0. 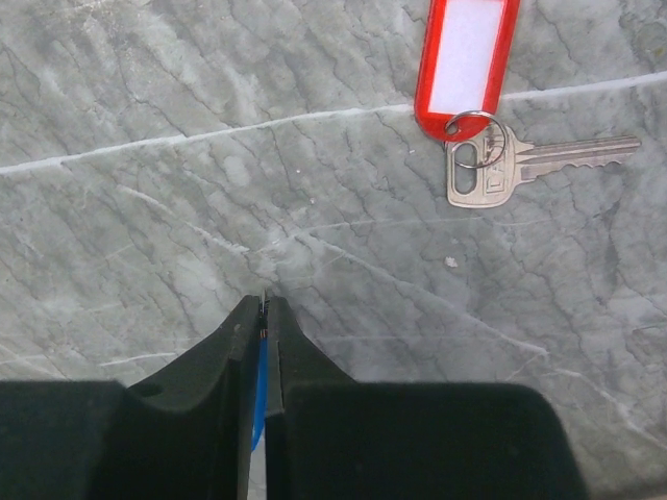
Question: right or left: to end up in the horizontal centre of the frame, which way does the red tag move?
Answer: left

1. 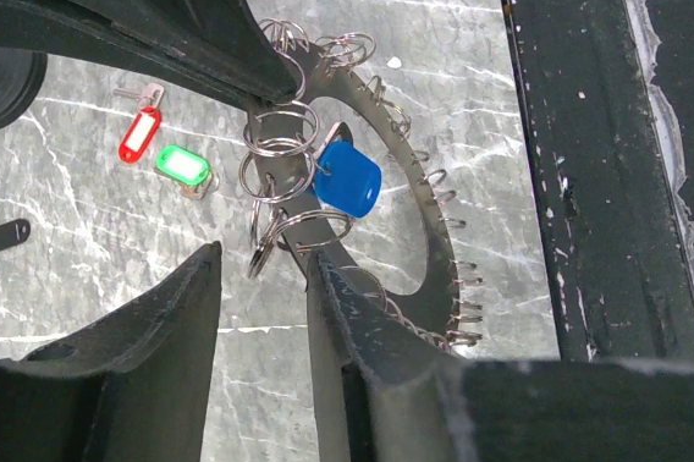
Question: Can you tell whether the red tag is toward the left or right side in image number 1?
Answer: left

